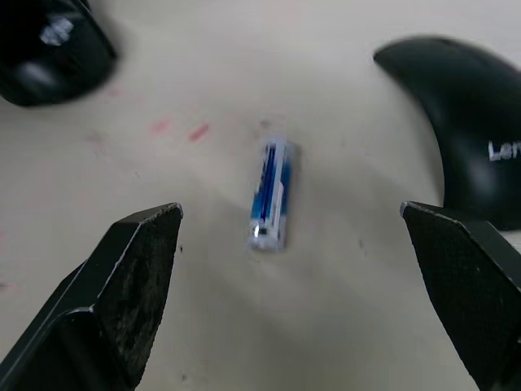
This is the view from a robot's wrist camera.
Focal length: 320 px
- What's the grasp width for the blue-and-white battery? Roughly is fine.
- about 13 millimeters
